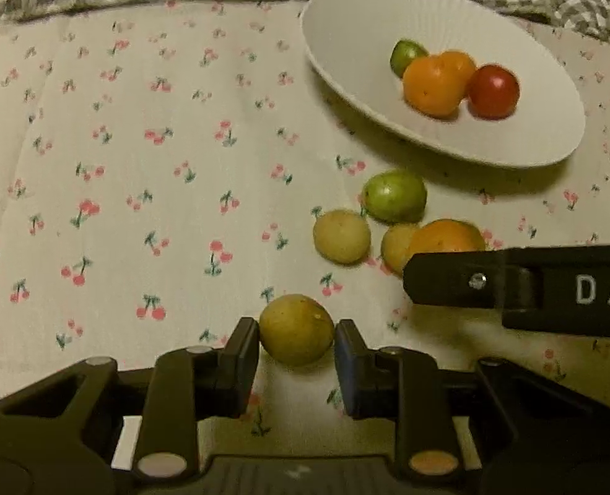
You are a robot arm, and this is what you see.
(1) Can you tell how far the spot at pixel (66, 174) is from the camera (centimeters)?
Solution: About 23.7 centimeters.
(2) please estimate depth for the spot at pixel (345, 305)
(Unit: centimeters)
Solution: It's about 21.8 centimeters away.
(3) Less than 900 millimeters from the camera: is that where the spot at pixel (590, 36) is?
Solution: yes
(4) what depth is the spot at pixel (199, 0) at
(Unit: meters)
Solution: The camera is 0.341 meters from the spot at pixel (199, 0).
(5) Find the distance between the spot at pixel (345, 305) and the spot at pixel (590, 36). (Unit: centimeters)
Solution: I get 45.9 centimeters.
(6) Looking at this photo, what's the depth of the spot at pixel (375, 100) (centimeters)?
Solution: Close to 27.9 centimeters.
